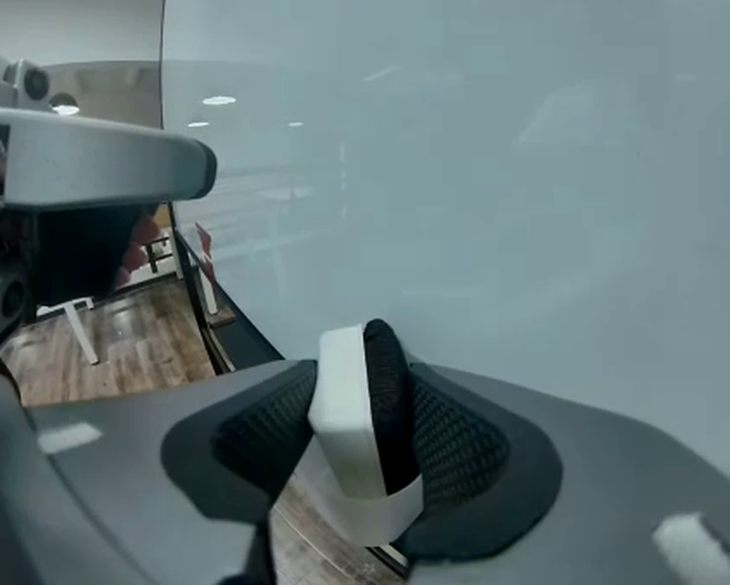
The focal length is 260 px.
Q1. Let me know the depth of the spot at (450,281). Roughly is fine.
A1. around 4 in

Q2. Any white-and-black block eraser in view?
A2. yep

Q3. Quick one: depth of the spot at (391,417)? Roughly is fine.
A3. around 4 in

